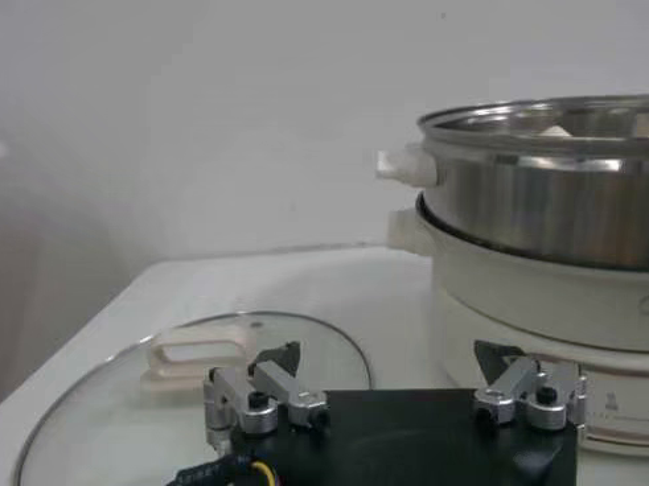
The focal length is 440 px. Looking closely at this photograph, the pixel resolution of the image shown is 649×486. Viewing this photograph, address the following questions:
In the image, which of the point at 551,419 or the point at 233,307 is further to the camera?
the point at 233,307

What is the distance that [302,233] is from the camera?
0.69m

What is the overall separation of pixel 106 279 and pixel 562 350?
2.303ft

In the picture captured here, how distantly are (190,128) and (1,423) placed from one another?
1.348 feet

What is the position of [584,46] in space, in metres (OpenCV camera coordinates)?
(0.353, -0.267, 0.556)

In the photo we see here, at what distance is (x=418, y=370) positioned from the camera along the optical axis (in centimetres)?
39.6

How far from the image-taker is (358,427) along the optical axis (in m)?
0.15

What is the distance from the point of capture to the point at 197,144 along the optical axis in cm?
65.2

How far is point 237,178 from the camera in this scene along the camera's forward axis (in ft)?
2.19

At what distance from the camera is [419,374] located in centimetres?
39.1

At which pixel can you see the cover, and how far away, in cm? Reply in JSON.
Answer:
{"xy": [113, 424], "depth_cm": 37.9}

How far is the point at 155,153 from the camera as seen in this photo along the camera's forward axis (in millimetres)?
662

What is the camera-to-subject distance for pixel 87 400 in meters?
0.41

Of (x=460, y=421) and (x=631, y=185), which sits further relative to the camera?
(x=631, y=185)

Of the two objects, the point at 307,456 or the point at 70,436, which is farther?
the point at 70,436

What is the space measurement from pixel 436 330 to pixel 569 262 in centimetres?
16.1

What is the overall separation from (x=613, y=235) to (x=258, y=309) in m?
0.41

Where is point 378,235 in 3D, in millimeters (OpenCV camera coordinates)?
(87, -11, 686)

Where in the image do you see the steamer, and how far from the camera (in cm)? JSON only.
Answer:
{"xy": [600, 186], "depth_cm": 21.6}
